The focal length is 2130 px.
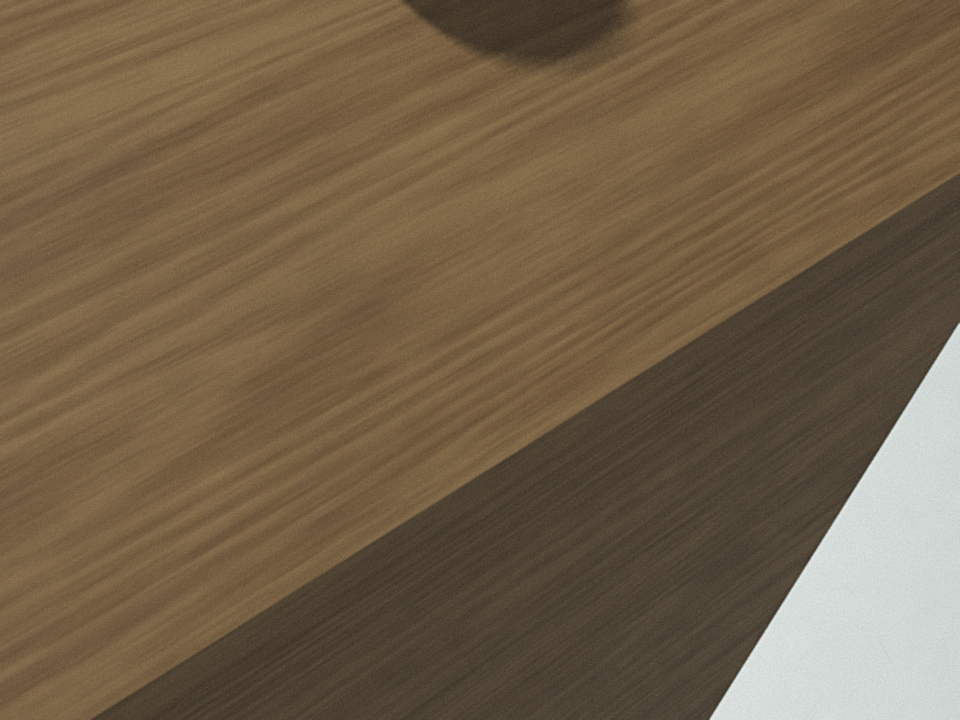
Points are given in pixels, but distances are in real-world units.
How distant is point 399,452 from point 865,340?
0.642 ft

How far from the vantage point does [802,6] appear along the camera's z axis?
1.832 ft

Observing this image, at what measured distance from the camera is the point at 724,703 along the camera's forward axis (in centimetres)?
223.5

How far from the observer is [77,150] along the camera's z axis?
0.460 m

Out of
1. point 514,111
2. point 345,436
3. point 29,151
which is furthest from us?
point 514,111

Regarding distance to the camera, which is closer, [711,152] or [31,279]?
[31,279]

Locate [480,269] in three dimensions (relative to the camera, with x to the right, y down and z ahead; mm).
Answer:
(0, -20, 467)

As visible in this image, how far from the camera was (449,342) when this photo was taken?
0.451 meters

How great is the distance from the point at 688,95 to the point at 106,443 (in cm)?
18.5

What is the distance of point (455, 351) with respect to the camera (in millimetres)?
450

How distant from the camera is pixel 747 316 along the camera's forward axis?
1.595 ft

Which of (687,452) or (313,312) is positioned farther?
(687,452)

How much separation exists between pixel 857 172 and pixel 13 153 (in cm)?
20.2

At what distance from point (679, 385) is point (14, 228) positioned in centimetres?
15.2

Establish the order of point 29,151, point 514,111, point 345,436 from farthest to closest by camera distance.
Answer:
point 514,111, point 29,151, point 345,436

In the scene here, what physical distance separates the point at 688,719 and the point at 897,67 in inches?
12.51

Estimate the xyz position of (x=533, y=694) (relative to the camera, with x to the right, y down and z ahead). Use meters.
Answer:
(0.015, 0.093, 0.591)

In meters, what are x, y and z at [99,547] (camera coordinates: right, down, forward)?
(-0.071, 0.035, 0.396)

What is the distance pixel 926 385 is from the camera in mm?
2617

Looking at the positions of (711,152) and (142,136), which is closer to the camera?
(142,136)

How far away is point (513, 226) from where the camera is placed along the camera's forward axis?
0.479 metres

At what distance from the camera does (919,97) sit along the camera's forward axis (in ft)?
1.791

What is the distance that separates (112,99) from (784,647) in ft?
6.268
